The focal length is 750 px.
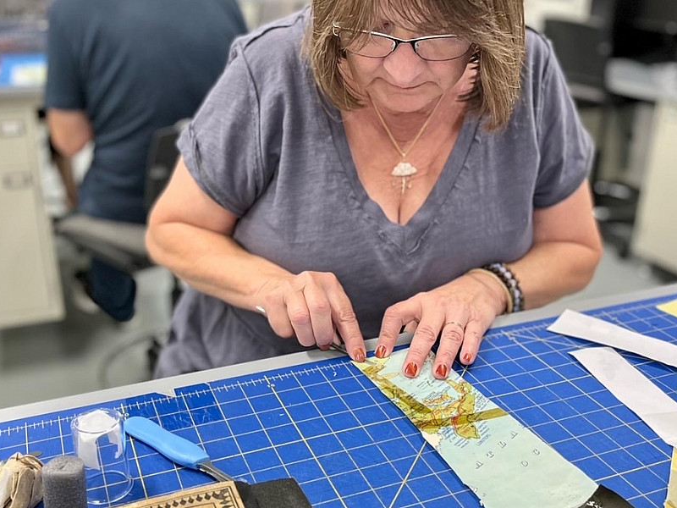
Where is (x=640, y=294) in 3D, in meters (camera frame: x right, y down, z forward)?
(0.46, 0.06, 1.16)

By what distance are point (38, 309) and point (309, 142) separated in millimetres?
1695

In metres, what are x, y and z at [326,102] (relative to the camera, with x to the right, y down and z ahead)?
(-0.02, -0.21, 1.05)

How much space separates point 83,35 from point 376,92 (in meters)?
1.24

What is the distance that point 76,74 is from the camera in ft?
6.72

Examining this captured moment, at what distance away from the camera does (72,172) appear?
343 cm

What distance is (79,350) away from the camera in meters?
2.48

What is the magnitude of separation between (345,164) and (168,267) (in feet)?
1.03

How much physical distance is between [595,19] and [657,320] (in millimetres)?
2858

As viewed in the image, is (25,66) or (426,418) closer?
(426,418)

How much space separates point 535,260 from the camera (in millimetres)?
1182

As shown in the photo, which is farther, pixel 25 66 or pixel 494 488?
pixel 25 66

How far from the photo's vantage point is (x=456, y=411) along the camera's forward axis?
0.86 m

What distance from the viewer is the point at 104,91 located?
6.77 ft

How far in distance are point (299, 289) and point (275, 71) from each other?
317mm

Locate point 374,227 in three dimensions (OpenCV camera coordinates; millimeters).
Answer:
(51, -38, 1074)

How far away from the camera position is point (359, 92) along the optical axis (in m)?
1.05

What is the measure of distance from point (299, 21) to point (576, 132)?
0.46 meters

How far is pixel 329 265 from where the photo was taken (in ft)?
3.58

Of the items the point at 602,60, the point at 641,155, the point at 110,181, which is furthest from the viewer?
the point at 641,155

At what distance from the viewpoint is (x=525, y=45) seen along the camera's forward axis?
1.04m

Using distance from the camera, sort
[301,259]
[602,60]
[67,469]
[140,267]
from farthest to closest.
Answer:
[602,60] > [140,267] > [301,259] > [67,469]

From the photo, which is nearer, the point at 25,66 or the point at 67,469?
the point at 67,469
